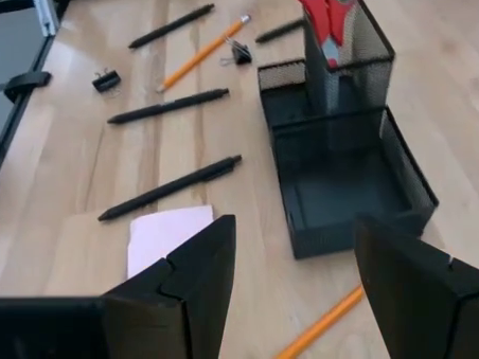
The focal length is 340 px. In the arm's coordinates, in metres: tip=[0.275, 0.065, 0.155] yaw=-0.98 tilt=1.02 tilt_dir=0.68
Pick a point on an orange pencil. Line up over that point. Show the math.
Orange pencil: pixel (236, 25)
Going straight down, the gripper lands at: (311, 338)
Offset right in the image ≈ -0.071 m
Offset up in the image ≈ 0.408 m
Image right, in the arm's axes = (cos(yaw), sin(yaw)) = (cos(-0.98), sin(-0.98)) = (0.557, -0.830)
Image up, in the arm's axes = (-sin(yaw), cos(yaw)) = (0.830, 0.557)
Move = offset right * image right + offset up * image up = -0.071 * (0.557, -0.830) + 0.408 * (0.830, 0.557) = (0.299, 0.286) m
Target = tip + move = (0.275, 0.065) + (0.299, 0.286) = (0.574, 0.351) m
Distance to move = sqrt(0.299^2 + 0.286^2) = 0.414 m
Already lined up (within 0.02 m)? 0.414 >= 0.02, so no
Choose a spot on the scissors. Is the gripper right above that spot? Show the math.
Scissors: pixel (326, 9)
Going straight down, the gripper lands at: (311, 338)
Offset right in the image ≈ 0.039 m
Offset up in the image ≈ 0.253 m
Image right, in the arm's axes = (cos(yaw), sin(yaw)) = (cos(-0.98), sin(-0.98)) = (0.557, -0.830)
Image up, in the arm's axes = (-sin(yaw), cos(yaw)) = (0.830, 0.557)
Move = offset right * image right + offset up * image up = 0.039 * (0.557, -0.830) + 0.253 * (0.830, 0.557) = (0.232, 0.109) m
Target = tip + move = (0.275, 0.065) + (0.232, 0.109) = (0.507, 0.174) m
Distance to move = sqrt(0.232^2 + 0.109^2) = 0.256 m
Lined up (within 0.02 m)? 0.256 >= 0.02, so no
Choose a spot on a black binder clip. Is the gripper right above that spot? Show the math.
Black binder clip: pixel (107, 79)
Going straight down, the gripper lands at: (311, 338)
Offset right in the image ≈ -0.234 m
Offset up in the image ≈ 0.306 m
Image right, in the arm's axes = (cos(yaw), sin(yaw)) = (cos(-0.98), sin(-0.98)) = (0.557, -0.830)
Image up, in the arm's axes = (-sin(yaw), cos(yaw)) = (0.830, 0.557)
Move = offset right * image right + offset up * image up = -0.234 * (0.557, -0.830) + 0.306 * (0.830, 0.557) = (0.124, 0.365) m
Target = tip + move = (0.275, 0.065) + (0.124, 0.365) = (0.399, 0.430) m
Distance to move = sqrt(0.124^2 + 0.365^2) = 0.385 m
Lined up (within 0.02 m)? 0.385 >= 0.02, so no
